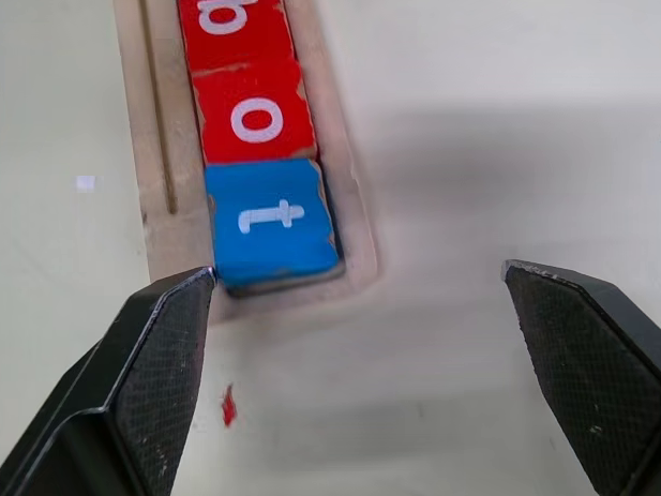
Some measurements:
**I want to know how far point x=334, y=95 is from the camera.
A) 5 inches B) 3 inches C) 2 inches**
A

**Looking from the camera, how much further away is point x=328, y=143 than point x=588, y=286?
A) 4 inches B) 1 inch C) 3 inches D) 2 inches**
D

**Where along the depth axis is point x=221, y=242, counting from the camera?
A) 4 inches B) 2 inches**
A

